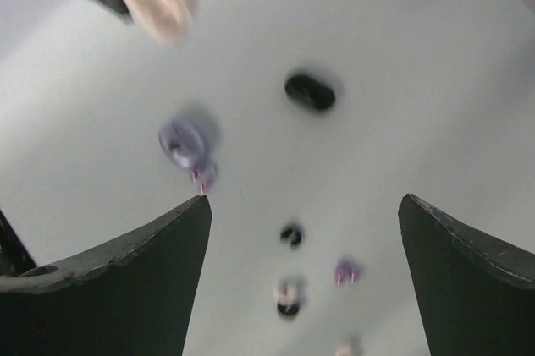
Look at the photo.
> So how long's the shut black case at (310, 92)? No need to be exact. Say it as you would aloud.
six centimetres
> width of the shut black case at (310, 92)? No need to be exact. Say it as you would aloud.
three centimetres
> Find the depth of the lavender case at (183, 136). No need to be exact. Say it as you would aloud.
forty-three centimetres
